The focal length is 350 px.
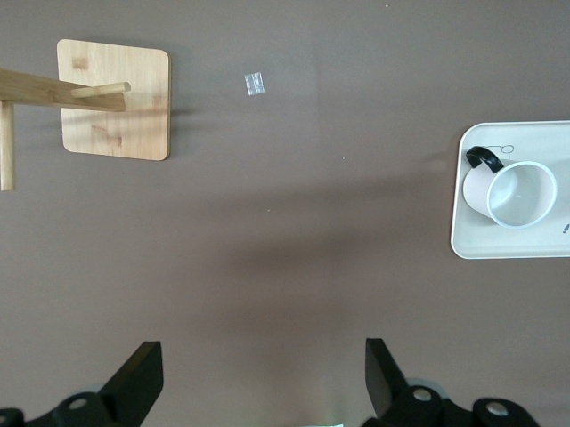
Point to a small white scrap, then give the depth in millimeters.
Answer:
[255,84], 512 millimeters

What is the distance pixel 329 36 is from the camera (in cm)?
49.6

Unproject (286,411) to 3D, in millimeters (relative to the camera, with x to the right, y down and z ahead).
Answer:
(-3, 371, 656)

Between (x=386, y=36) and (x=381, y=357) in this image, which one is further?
(x=386, y=36)

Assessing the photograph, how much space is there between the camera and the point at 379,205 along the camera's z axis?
0.56 m

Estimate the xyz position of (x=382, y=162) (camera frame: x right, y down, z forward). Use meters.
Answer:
(0.148, -0.086, 0.540)

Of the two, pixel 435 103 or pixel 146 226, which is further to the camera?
pixel 146 226

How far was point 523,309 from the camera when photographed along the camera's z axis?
60.1 centimetres

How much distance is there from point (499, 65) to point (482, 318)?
1.371 ft

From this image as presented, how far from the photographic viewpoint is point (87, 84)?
0.50 meters

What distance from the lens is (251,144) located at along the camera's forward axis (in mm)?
534

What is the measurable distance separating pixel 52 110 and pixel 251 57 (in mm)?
317

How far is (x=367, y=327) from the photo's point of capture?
2.005 ft

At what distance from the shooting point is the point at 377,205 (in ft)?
1.83

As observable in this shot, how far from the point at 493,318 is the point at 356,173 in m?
0.36

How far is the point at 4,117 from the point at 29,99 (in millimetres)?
30

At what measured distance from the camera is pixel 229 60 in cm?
50.4

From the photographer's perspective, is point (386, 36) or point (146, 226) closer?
point (386, 36)
